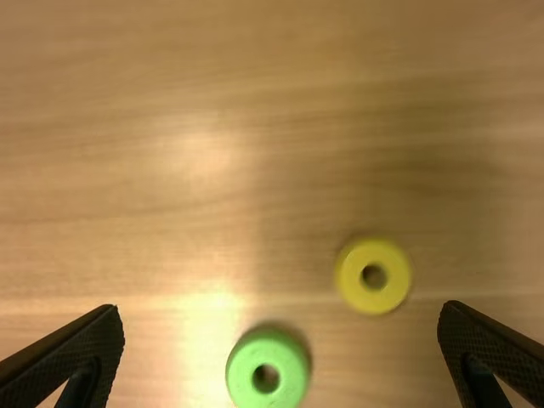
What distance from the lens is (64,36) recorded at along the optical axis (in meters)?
0.252

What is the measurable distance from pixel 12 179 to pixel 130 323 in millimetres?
138

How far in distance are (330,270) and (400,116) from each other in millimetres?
118

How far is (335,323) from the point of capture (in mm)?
220

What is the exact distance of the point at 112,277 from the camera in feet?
0.758

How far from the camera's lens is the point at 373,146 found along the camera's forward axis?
23.1 centimetres

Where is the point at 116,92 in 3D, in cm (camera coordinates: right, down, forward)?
(-11.7, -8.2, 24.5)

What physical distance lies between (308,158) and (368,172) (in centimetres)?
4.3

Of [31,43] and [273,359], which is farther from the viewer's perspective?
[31,43]

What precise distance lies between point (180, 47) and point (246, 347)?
0.215 metres

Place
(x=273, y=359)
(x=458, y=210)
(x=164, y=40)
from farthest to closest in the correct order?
(x=164, y=40)
(x=458, y=210)
(x=273, y=359)

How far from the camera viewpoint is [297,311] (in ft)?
0.728

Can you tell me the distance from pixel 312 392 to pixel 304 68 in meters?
0.222

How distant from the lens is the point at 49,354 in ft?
0.205

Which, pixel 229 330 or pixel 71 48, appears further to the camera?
pixel 71 48

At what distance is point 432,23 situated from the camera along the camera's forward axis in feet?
0.778

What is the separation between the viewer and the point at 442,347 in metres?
0.080

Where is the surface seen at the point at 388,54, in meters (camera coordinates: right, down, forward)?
(0.082, -0.106, 0.237)

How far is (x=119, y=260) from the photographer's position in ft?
0.761

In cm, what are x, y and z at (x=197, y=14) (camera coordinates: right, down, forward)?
(-5.8, -14.2, 24.8)

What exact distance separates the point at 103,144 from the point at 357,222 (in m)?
0.191

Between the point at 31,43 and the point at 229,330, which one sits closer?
the point at 229,330

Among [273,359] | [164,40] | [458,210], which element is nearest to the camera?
[273,359]
